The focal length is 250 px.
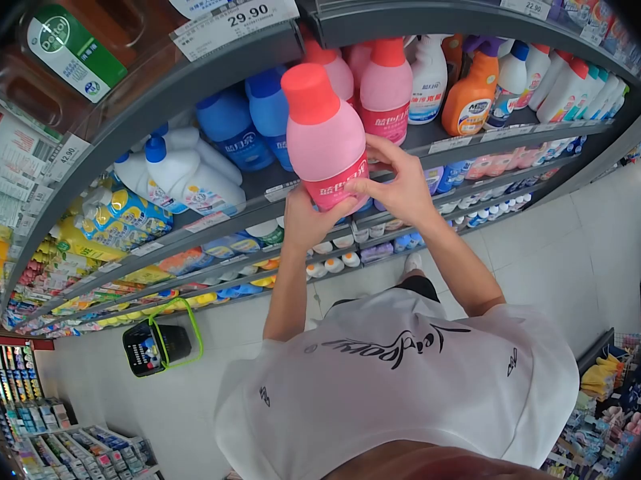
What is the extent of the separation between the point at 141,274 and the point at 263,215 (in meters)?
0.579

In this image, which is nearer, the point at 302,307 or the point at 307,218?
the point at 307,218

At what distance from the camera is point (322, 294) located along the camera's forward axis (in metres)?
1.553

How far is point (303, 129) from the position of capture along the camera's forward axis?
205 mm

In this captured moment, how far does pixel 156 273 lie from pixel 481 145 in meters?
1.116

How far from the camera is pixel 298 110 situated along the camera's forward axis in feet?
0.618

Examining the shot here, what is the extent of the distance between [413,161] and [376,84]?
0.128 meters

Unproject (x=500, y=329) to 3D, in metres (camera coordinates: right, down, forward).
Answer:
(0.226, 0.110, 0.231)

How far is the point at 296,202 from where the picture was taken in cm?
33.3

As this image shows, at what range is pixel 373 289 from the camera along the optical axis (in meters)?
1.433

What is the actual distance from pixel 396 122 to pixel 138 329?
2054 millimetres

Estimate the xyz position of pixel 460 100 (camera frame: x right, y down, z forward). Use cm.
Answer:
(24.6, -24.7, 32.8)

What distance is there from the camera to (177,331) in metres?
1.728

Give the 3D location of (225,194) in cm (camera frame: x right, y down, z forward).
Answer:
(-17.2, -8.3, 41.9)

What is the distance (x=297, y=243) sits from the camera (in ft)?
1.163

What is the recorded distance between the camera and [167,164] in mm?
287

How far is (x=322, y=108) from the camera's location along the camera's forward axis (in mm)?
181

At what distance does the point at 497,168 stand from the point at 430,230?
2.055ft

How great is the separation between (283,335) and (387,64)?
0.481 metres
